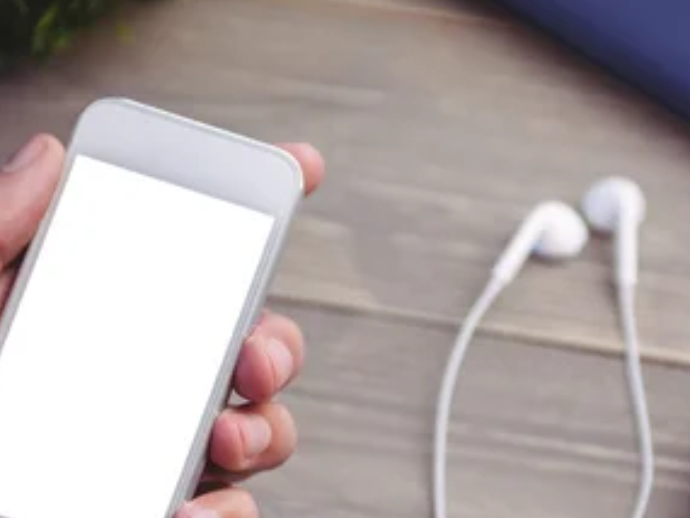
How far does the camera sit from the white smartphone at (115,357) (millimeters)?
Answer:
548 mm
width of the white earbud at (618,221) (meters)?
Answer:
0.014 m
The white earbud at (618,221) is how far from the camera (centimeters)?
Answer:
59.9 cm
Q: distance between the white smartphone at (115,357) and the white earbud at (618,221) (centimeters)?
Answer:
14.5 cm
